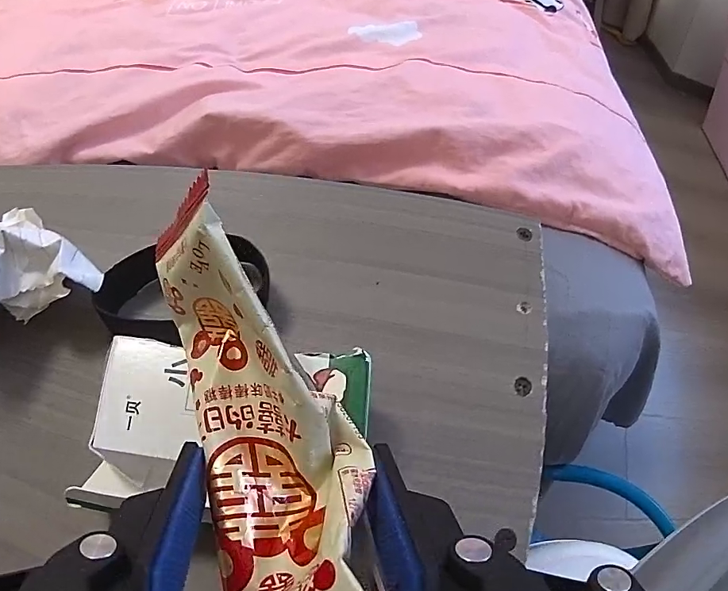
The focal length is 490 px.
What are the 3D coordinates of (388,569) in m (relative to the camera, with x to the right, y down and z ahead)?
(0.006, 0.053, 0.084)

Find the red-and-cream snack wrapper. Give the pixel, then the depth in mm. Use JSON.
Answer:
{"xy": [262, 438], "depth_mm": 103}

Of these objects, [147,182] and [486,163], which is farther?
[486,163]

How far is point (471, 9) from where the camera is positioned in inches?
20.19

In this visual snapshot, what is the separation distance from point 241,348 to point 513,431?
9.8cm

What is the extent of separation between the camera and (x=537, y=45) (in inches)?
19.07

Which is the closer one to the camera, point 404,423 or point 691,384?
point 404,423

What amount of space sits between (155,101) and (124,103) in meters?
0.034

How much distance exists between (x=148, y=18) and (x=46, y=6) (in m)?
0.291

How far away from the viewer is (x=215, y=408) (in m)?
0.107

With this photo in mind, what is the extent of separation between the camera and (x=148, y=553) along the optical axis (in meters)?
0.070

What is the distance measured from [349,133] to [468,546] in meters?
0.335

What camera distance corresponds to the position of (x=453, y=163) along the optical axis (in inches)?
14.48

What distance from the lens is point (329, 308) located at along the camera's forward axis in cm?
17.9

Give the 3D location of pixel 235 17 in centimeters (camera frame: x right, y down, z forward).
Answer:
(-13.9, -33.5, 49.9)

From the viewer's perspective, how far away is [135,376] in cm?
13.0

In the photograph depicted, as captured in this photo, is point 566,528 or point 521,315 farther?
point 566,528

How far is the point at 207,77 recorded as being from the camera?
415 millimetres
